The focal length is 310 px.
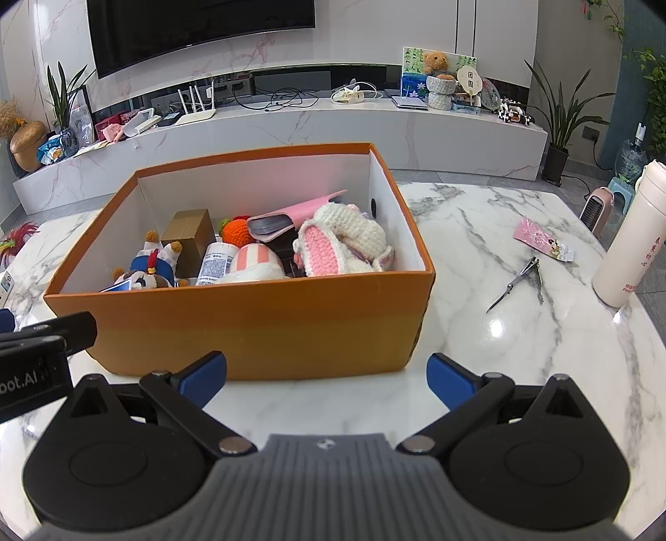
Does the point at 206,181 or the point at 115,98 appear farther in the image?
the point at 115,98

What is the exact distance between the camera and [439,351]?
267mm

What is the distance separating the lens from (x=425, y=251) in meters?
0.183

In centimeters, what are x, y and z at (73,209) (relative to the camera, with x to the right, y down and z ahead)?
(-158.3, -44.0, 140.5)

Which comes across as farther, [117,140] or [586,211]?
[117,140]

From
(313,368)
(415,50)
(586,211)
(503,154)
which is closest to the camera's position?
(313,368)

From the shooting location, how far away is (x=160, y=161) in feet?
4.441

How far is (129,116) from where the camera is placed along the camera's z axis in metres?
1.345

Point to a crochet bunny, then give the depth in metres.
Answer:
[341, 245], 0.215 metres

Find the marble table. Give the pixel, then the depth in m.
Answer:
(478, 341), 0.270 m

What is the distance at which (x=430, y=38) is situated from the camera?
3.697 ft

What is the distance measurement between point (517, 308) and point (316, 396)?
23.2 cm

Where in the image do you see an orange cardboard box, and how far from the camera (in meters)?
(250, 324), 0.186 meters

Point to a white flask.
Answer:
(624, 241)

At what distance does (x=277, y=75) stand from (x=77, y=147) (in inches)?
50.87

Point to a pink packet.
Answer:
(541, 239)

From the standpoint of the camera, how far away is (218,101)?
133.9 cm

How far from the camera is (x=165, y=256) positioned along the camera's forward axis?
26.2 cm

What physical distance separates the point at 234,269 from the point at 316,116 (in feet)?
4.014

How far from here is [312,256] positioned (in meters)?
0.217

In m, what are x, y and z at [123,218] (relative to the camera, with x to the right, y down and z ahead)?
(-0.236, -0.072, 0.298)

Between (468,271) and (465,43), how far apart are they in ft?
4.995

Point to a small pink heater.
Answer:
[597, 210]
